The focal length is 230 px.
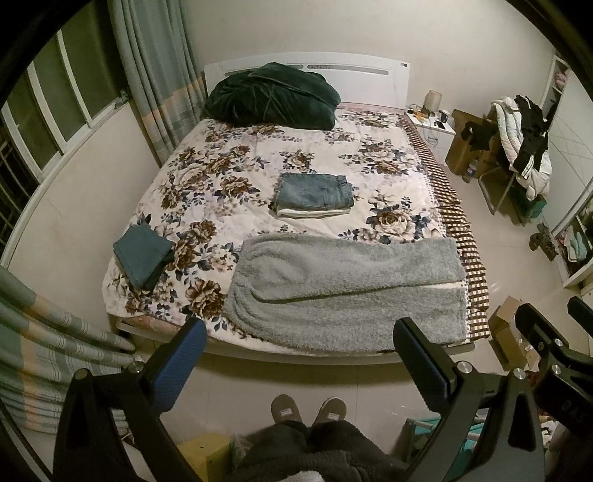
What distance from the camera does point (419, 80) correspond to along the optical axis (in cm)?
118.0

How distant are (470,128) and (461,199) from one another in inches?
22.12

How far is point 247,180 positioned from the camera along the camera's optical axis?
843mm

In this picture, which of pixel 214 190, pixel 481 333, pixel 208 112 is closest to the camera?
pixel 481 333

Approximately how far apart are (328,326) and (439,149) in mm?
1597

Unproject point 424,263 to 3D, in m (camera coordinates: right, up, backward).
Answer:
(0.367, -0.033, -0.623)

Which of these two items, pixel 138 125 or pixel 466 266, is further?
pixel 138 125

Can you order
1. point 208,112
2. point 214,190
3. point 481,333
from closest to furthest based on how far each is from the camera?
point 481,333, point 214,190, point 208,112

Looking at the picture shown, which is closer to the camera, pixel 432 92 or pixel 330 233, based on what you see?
pixel 330 233

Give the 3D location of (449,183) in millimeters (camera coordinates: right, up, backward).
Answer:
(659, 310, -846)

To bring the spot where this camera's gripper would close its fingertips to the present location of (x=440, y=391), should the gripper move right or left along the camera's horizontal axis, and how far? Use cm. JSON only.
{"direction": "right", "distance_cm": 5.6}

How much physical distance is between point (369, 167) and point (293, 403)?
3.285 ft

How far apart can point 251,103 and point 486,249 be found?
167.4 cm

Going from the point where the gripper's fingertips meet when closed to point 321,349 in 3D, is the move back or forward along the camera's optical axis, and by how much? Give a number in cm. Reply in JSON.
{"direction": "forward", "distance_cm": 40.5}

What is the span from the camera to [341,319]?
22.39 inches

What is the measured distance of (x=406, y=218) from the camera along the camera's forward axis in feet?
2.39

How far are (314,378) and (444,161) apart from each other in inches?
70.67

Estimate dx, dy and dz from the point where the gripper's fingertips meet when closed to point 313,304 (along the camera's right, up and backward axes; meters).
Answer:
(0.028, -0.104, -0.459)

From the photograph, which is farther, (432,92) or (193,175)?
(432,92)

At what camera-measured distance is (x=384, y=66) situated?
111.7cm

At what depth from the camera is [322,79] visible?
112.5 cm

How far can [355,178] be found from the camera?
2.780ft

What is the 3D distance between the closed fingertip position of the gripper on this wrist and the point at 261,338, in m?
0.48

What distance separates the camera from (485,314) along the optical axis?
555 millimetres

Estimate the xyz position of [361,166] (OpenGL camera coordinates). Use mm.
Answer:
(248, 358, -891)

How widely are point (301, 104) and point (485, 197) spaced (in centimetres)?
161.2

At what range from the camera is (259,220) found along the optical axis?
73.2 centimetres
